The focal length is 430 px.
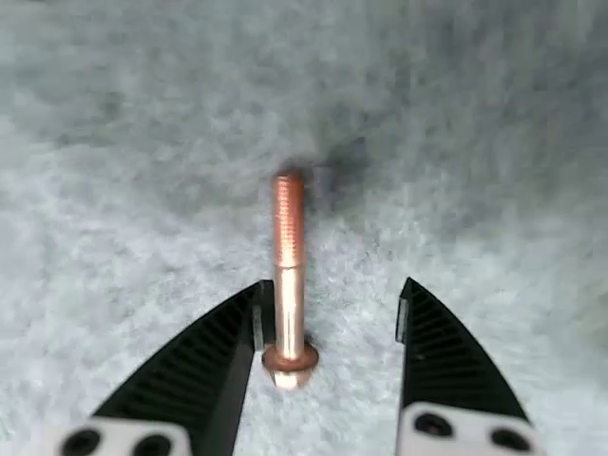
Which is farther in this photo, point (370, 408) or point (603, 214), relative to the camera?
point (370, 408)

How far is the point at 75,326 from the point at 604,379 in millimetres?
201

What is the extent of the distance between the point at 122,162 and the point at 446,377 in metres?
0.12

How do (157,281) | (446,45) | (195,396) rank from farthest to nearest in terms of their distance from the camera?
(157,281), (446,45), (195,396)

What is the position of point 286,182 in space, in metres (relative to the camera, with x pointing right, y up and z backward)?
(-0.002, 0.012, -0.130)

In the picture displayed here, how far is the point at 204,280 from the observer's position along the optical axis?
0.530ft

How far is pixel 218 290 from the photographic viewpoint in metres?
0.16

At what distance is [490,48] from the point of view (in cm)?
11.5

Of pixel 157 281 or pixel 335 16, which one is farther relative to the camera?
pixel 157 281

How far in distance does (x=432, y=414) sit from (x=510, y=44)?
9.5 cm

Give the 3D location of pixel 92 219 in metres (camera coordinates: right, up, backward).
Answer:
(-0.073, 0.001, -0.157)

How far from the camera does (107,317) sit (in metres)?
0.17

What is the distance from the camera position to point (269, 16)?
120mm

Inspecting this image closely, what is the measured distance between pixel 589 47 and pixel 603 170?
35mm

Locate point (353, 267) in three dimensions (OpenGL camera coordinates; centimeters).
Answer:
(2.1, -1.5, -15.0)

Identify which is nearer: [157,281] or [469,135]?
[469,135]

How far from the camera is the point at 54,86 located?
0.451ft

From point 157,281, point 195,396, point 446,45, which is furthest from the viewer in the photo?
point 157,281

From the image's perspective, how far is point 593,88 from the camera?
0.12 m

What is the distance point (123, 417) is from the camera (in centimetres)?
8.0

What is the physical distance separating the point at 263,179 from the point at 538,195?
84 millimetres

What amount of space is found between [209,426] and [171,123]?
0.305 ft

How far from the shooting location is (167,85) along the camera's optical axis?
13.2 cm
